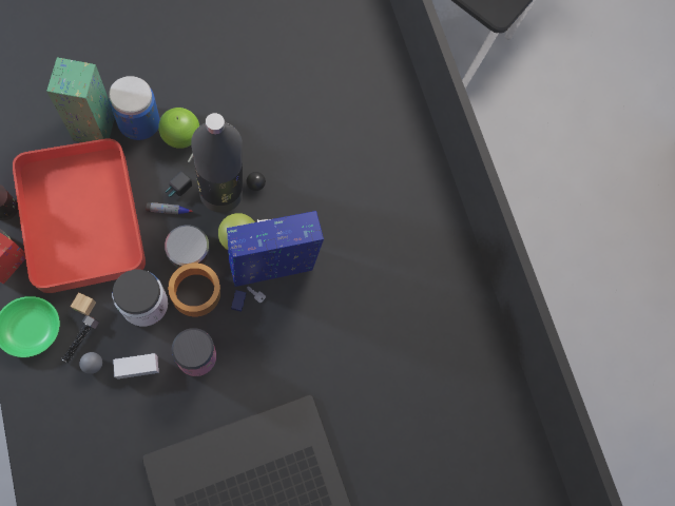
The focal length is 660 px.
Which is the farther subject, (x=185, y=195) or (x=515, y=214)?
(x=515, y=214)

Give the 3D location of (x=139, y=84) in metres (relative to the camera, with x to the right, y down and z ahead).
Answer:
(-0.387, -0.330, 1.303)

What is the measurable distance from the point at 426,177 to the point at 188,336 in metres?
0.63

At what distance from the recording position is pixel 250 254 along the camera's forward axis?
1144 millimetres

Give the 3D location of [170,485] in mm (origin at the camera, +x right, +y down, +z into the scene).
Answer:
(-301, 419, 1197)

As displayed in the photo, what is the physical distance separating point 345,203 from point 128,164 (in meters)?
0.46

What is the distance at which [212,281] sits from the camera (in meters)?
1.32

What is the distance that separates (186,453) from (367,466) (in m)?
0.34

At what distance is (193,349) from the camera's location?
1.18 meters

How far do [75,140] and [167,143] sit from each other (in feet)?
0.60

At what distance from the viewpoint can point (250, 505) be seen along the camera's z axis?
120.4 centimetres

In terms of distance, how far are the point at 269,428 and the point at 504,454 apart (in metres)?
0.47

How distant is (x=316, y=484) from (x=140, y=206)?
2.135ft

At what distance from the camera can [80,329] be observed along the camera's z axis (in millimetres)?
1268

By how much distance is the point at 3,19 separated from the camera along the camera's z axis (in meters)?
1.44

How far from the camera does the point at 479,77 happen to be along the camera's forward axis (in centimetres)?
267.1

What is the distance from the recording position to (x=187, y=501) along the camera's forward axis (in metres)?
1.19

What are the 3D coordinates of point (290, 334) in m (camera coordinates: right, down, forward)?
(-0.093, 0.163, 1.318)

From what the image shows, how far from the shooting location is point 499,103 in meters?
2.65
